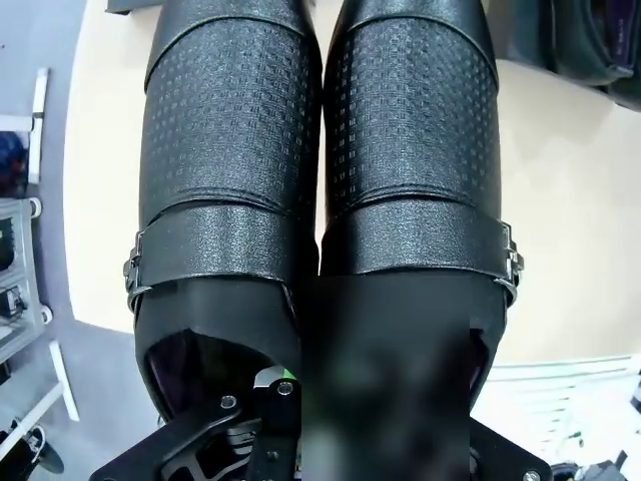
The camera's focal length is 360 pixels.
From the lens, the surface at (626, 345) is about 42.8 centimetres away.
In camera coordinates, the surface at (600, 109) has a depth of 35.3 centimetres.
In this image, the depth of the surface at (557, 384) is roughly 59.0 centimetres.
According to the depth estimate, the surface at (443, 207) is 10.9 centimetres from the camera.
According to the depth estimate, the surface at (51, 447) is 157.5 centimetres from the camera.
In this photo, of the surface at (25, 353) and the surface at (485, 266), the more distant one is the surface at (25, 353).
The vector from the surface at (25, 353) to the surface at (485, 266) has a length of 215.5 centimetres.
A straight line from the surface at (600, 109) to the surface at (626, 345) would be 37.5 centimetres long.
